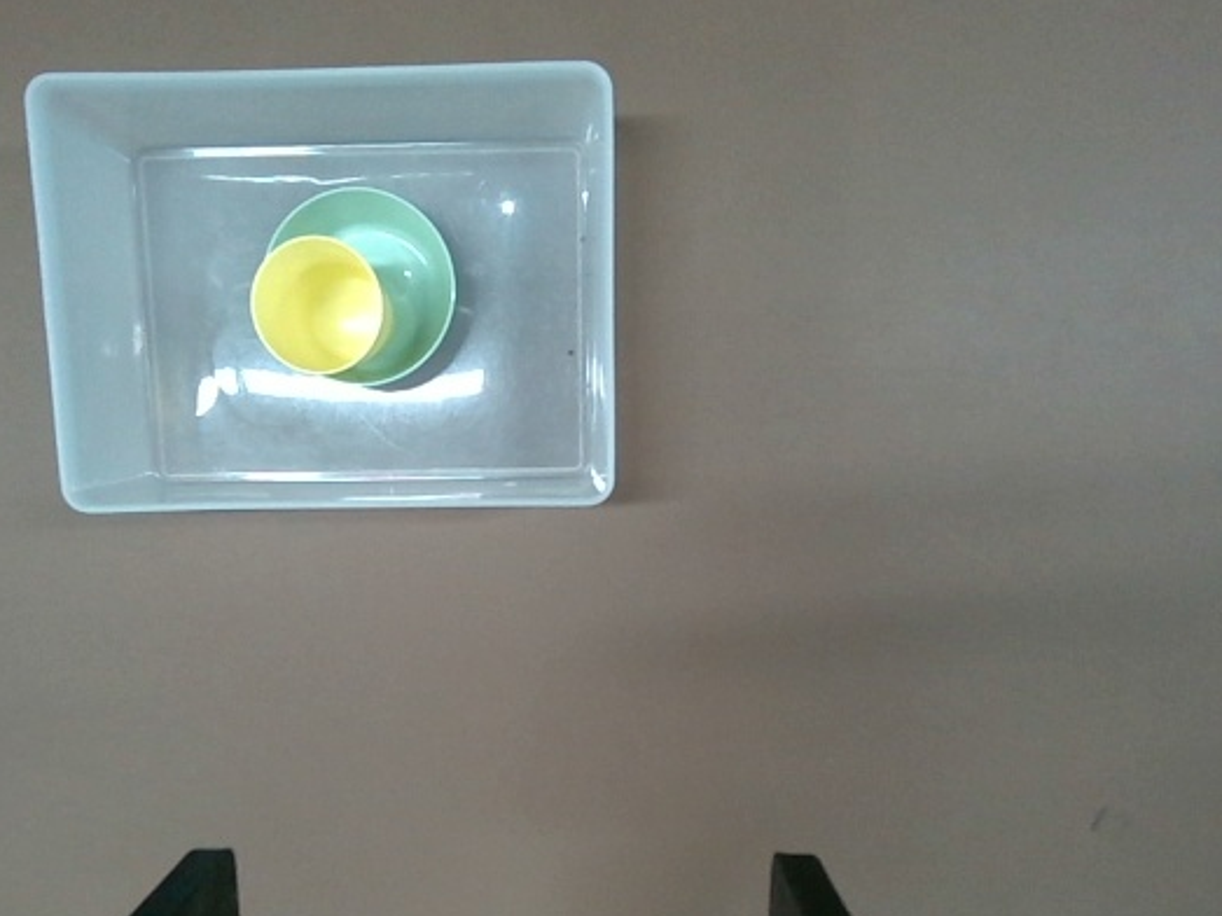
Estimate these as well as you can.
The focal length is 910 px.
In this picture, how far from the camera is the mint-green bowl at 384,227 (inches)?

Maybe 23.1 inches.

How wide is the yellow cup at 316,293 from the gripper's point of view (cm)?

Looks like 7.8 centimetres.

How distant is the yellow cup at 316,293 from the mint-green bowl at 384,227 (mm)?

Around 81 millimetres, point to point.

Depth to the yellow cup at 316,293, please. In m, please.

I'd estimate 0.539 metres.

